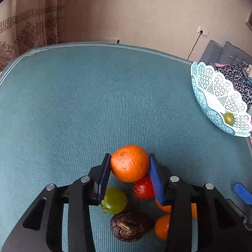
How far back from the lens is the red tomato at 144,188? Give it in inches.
4.3
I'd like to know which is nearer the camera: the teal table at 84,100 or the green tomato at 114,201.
green tomato
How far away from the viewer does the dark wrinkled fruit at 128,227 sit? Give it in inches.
3.3
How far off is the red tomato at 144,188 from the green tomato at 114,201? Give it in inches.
1.3
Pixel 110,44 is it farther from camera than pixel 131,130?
Yes
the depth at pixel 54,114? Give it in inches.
6.2
